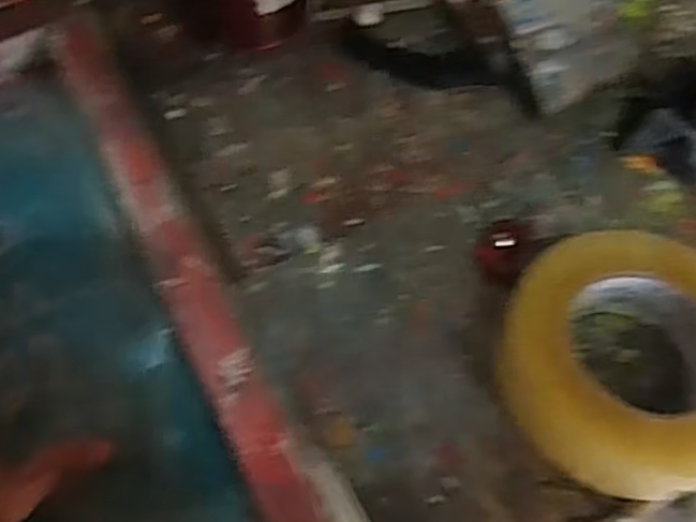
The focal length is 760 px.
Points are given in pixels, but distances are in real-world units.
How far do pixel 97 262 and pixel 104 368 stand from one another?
0.07 metres

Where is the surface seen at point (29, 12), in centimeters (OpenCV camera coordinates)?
(-24.5, -19.1, 55.4)

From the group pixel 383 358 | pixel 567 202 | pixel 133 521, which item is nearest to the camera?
pixel 133 521

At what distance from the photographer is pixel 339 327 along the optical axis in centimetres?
46.8

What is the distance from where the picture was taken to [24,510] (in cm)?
39.2

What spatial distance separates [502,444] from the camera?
436 mm

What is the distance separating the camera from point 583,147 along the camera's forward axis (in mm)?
524

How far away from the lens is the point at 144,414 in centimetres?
42.9

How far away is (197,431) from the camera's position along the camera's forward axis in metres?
0.43

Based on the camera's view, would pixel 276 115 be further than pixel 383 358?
Yes

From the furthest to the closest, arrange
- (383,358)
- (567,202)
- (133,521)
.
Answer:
(567,202) > (383,358) > (133,521)

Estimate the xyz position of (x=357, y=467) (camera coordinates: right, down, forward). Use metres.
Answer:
(0.004, 0.112, 0.431)

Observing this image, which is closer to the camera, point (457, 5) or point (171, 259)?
point (171, 259)

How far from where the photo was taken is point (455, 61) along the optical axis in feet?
1.82

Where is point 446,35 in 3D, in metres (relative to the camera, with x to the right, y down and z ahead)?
(0.073, -0.168, 0.560)

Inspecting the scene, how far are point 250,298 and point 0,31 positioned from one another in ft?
0.94

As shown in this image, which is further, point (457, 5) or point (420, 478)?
point (457, 5)

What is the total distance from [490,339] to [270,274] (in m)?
0.14

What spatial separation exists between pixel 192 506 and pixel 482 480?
6.10 inches

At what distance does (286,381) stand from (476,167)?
7.54 inches

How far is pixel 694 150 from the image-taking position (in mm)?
495

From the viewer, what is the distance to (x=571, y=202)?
19.97 inches

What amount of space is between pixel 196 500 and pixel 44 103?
0.969ft
